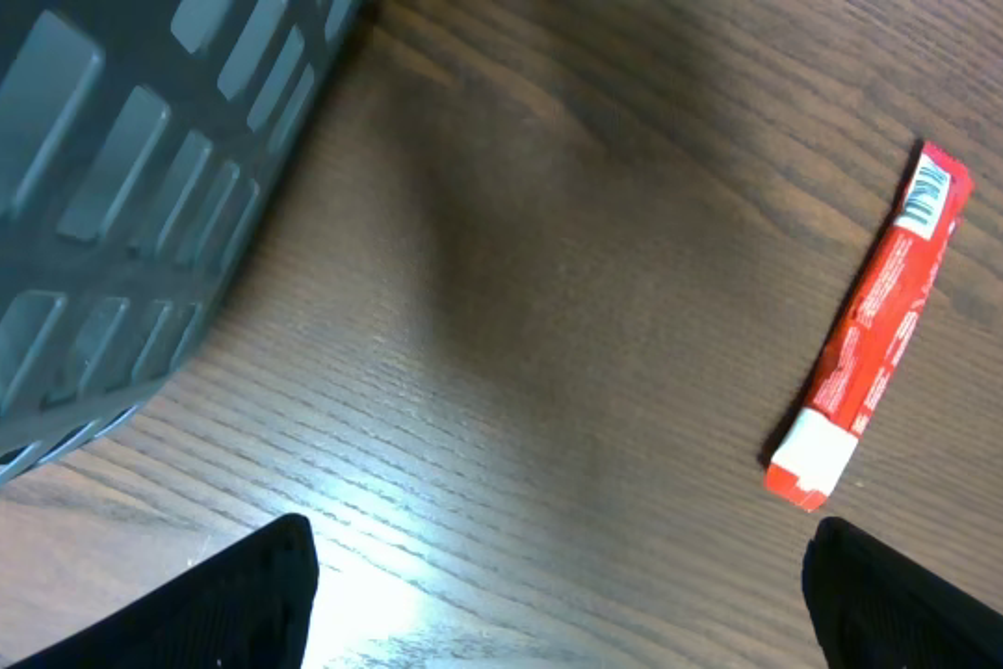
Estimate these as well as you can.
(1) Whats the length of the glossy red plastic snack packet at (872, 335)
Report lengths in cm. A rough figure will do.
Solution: About 15 cm, I think.
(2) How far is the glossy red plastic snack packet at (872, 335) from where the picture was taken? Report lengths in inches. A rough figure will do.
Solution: About 9 in.
